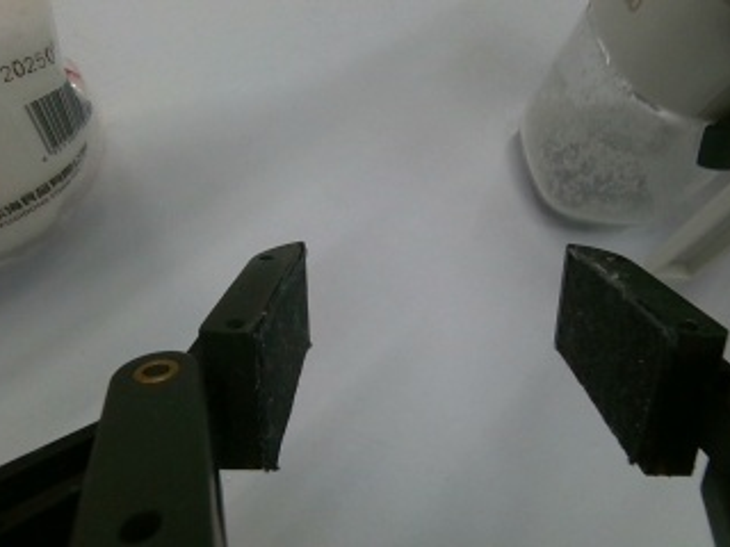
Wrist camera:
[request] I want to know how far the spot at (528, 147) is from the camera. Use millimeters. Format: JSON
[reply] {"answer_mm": 226}
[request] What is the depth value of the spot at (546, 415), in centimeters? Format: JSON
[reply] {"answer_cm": 18.4}
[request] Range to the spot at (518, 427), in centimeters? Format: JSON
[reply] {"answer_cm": 18.0}
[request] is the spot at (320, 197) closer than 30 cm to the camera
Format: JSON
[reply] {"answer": true}
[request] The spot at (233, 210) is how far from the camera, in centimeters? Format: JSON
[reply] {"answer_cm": 20.0}
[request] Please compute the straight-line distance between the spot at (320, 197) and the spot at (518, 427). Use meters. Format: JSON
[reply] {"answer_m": 0.121}
